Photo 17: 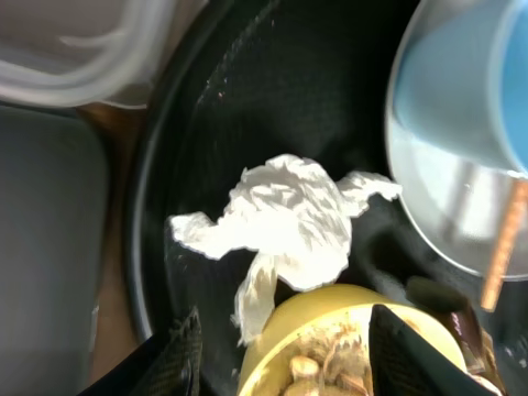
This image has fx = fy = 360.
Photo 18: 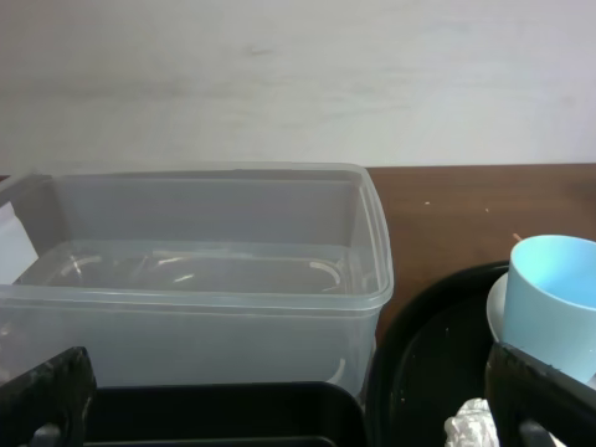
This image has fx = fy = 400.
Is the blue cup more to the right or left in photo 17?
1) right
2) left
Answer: 1
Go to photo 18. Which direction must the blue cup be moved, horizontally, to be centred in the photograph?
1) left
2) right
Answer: 1
